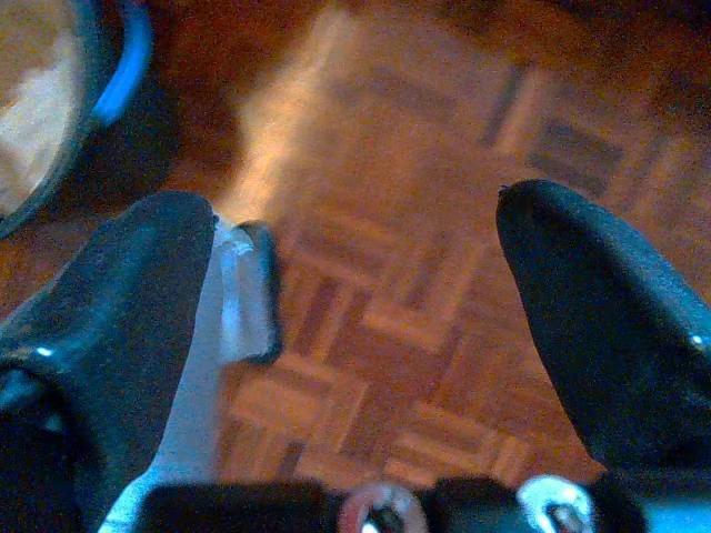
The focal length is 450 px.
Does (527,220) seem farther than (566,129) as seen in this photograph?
No

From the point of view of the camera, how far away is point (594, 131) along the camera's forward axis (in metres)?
0.626

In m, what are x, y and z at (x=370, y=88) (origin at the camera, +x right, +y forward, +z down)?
(0.020, 0.588, -0.227)

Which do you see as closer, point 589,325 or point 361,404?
point 589,325

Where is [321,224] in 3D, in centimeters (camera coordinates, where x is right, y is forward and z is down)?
(-4.6, 61.8, -5.0)

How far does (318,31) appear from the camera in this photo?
22.57 inches

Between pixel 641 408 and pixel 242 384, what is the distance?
642mm

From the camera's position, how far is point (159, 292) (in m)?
0.069

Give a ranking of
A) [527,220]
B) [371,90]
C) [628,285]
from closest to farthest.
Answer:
[628,285] < [527,220] < [371,90]

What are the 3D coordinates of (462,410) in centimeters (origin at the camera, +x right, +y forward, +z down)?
(16.0, 67.1, 22.3)

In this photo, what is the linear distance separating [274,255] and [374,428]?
0.297 metres

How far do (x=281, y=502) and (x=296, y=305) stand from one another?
0.597 metres

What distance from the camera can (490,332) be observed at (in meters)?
0.649

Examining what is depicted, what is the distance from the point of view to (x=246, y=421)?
65.9 centimetres

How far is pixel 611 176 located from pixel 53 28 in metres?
0.664

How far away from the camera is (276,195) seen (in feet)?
2.010

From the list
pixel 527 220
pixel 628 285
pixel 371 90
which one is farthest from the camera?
pixel 371 90

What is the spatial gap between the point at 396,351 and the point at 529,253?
58.0 cm

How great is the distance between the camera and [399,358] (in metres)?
0.655

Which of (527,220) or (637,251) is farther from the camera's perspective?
(527,220)

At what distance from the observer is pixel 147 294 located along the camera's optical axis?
65 mm

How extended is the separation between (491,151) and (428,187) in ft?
0.325

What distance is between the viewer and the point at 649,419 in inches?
2.40
